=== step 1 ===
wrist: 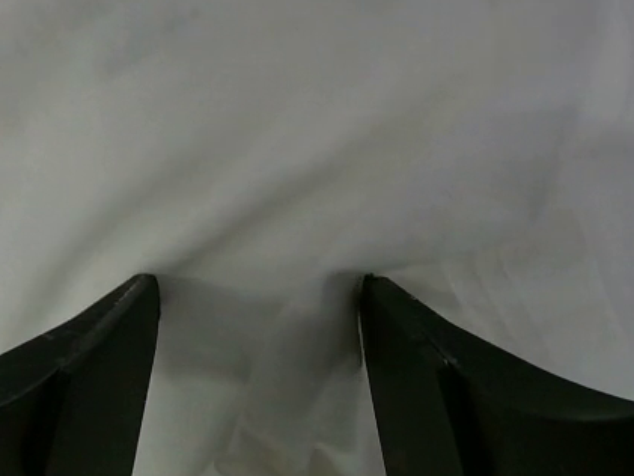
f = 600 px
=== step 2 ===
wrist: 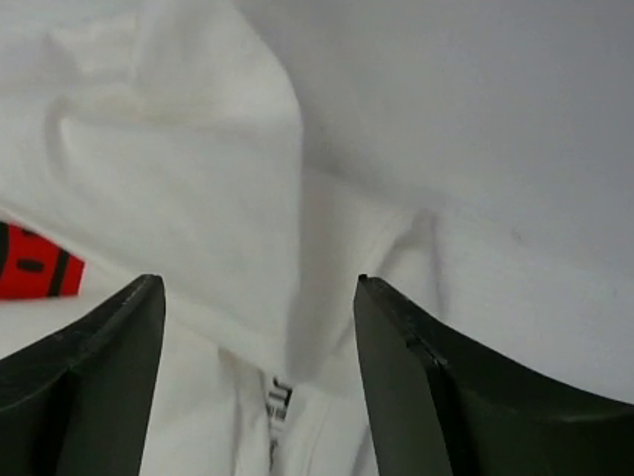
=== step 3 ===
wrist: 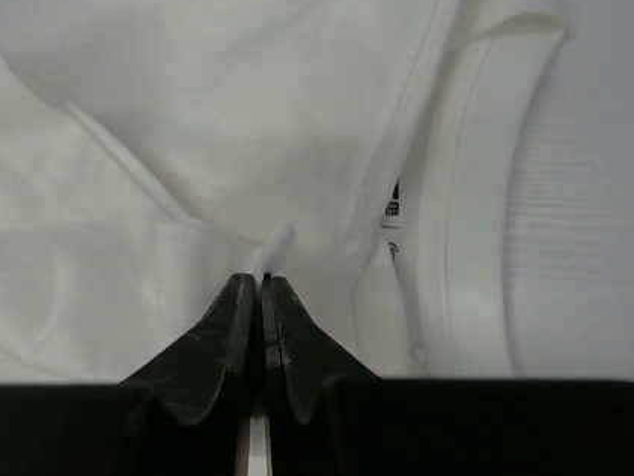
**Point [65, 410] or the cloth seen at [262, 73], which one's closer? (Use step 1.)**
point [65, 410]

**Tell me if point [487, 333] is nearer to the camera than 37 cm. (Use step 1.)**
Yes

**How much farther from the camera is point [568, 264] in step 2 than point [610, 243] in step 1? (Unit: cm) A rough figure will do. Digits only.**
11

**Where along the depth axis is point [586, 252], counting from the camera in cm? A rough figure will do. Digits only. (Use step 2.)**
27

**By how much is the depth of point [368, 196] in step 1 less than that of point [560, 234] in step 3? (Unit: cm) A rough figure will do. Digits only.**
6

